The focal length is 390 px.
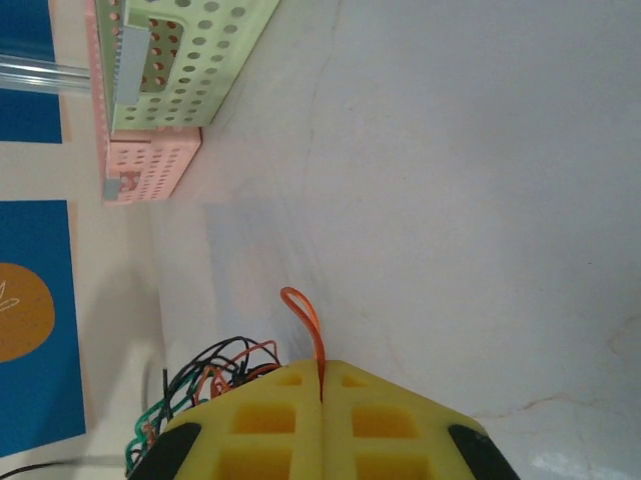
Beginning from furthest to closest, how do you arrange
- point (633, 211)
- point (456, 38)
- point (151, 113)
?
point (151, 113) > point (456, 38) > point (633, 211)

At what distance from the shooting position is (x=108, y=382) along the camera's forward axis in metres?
0.700

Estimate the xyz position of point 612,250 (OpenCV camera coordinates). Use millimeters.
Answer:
(71, 3, 94)

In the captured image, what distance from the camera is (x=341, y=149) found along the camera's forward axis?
0.187 metres

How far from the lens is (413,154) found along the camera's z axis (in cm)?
14.8

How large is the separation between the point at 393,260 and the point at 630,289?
8.2cm

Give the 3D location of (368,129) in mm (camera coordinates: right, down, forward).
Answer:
(21, -48, 169)

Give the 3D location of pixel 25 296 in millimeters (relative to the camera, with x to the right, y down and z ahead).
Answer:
(-497, 96, 662)

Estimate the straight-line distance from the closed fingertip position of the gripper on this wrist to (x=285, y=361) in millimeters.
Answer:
171

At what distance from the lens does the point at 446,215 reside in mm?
137

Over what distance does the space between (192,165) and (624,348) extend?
402 millimetres

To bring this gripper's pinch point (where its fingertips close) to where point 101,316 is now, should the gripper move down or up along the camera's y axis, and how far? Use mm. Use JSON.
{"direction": "down", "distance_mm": 106}

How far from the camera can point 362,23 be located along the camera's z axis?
16.8 cm

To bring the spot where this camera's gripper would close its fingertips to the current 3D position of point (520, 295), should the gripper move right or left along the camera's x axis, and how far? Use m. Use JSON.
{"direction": "right", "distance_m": 0.058}

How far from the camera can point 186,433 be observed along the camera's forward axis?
61 mm

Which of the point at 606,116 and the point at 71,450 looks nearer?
the point at 606,116

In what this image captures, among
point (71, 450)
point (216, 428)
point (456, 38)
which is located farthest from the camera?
point (71, 450)

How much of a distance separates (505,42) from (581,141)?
38 mm

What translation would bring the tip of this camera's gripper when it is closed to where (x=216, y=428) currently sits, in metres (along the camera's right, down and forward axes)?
(-0.018, -0.003, -0.031)

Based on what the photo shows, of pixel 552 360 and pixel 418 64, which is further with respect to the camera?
pixel 418 64

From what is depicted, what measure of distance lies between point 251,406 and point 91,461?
788mm

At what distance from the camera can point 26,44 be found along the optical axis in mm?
655

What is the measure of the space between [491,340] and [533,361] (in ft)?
0.046

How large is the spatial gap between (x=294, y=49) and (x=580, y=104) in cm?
16.1

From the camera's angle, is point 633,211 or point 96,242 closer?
point 633,211

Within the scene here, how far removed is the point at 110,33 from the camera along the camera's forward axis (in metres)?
0.339

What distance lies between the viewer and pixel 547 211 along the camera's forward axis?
0.107 m
